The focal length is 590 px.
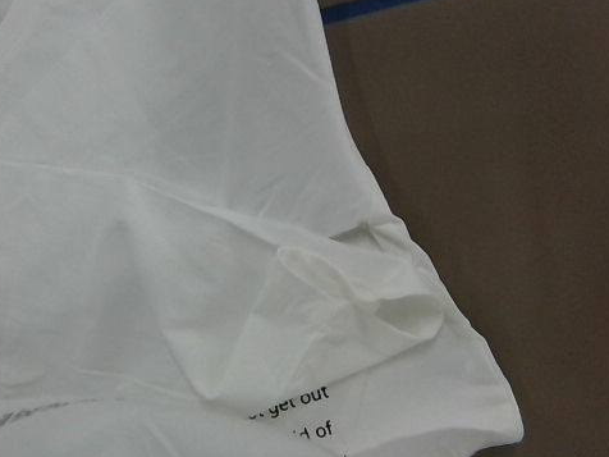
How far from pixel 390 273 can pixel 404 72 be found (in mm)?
117

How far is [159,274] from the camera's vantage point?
1.273 ft

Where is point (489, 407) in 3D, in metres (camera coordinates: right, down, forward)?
(0.102, 0.099, 0.330)

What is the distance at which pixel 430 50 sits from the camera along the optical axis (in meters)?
0.337

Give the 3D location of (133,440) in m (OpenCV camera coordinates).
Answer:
(-0.078, 0.096, 0.272)

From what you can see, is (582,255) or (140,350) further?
(140,350)

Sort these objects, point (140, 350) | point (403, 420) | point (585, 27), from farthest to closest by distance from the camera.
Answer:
point (140, 350) → point (403, 420) → point (585, 27)

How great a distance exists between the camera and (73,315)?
410 mm

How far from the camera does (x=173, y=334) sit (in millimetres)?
386

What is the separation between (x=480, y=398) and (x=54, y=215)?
0.300m

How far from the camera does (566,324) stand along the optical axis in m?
0.325

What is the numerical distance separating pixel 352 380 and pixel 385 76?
0.594 feet

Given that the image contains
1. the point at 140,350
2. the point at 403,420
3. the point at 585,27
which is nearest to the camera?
the point at 585,27

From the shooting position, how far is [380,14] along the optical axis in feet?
1.126

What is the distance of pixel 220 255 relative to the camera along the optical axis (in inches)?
14.77

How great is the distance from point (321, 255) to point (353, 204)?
36 mm

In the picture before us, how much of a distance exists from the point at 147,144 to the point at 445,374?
234mm

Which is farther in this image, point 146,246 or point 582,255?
point 146,246

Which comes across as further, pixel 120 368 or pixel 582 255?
pixel 120 368

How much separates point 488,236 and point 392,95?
0.098m

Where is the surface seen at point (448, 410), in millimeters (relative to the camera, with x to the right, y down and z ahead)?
(81, 102, 336)

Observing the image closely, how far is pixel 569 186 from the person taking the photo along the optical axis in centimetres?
32.1

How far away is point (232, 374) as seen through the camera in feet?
1.220
